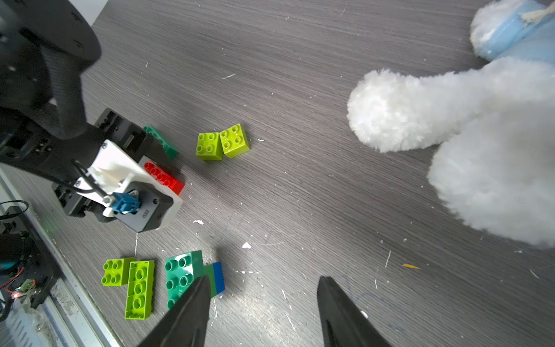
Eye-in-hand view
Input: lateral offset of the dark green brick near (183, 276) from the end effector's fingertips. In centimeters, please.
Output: Close to 8.2 centimeters left.
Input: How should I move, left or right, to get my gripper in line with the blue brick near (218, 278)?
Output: Hmm, left.
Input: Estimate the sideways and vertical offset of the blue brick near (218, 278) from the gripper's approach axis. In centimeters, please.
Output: Go 5.9 centimeters left and 11.7 centimeters down.
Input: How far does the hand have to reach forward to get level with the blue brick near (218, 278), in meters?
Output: 0.092 meters forward.
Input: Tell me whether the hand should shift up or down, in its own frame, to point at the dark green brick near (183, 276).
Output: Go down.
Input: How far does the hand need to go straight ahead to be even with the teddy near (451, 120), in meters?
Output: Close to 0.094 meters.
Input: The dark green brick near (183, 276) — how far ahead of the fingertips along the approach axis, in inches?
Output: About 2.5 inches.
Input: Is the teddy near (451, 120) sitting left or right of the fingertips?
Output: Hmm, right.
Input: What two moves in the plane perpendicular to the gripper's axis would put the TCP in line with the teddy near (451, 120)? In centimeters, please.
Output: It's 14.4 centimeters right and 5.5 centimeters up in the gripper's frame.
